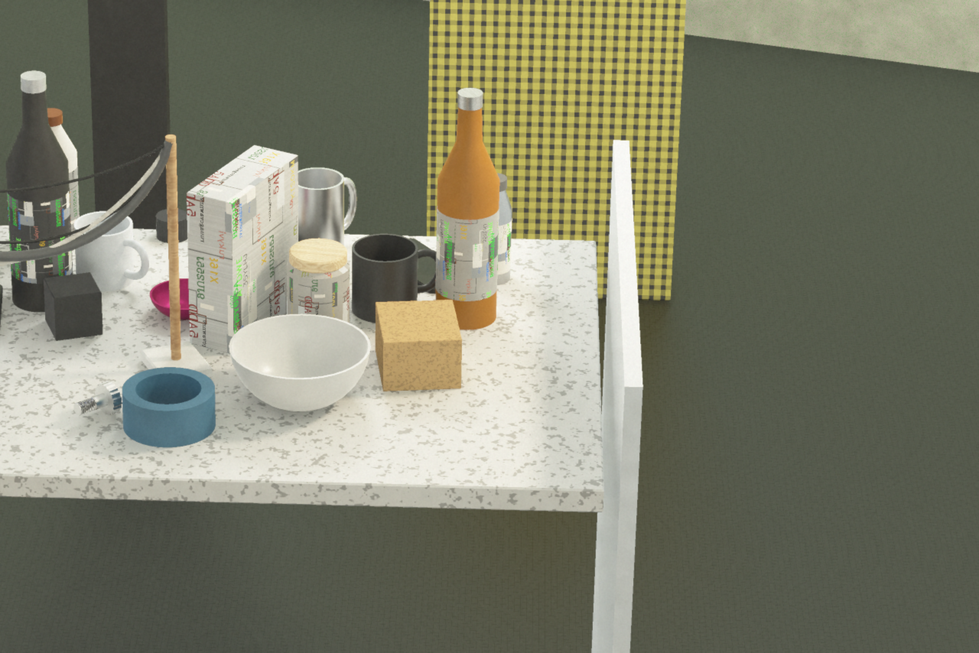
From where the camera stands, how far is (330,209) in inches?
164.04

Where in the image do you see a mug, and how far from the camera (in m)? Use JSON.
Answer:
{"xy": [324, 204], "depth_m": 4.160}

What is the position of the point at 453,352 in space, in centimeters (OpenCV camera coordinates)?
(-4.3, 3.1, 389.2)

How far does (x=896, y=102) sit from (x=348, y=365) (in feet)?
9.727

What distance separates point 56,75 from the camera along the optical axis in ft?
21.942

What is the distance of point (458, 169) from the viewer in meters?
3.968

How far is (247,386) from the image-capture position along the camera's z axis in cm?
383.4

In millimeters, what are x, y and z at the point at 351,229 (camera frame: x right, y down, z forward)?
(-255, -178, 6068)

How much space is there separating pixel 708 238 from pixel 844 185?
36.8cm

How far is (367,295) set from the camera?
4050 millimetres

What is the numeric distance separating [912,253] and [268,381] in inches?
97.24

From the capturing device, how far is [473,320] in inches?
159.34

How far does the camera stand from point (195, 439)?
3781 mm

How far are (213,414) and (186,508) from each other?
1.370 m

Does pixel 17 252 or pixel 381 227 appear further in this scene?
pixel 381 227

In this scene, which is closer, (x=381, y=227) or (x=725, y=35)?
(x=381, y=227)

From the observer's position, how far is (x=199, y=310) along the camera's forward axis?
3976 millimetres
